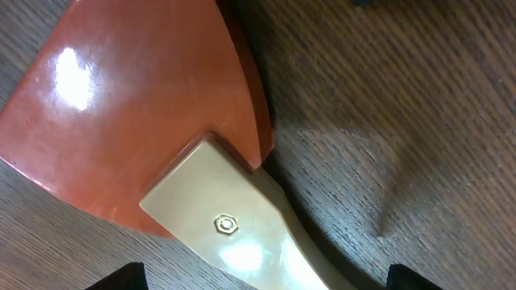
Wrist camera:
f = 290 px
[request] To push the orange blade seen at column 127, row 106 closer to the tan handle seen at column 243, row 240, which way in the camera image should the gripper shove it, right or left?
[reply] right
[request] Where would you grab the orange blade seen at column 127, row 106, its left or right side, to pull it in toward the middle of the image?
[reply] right
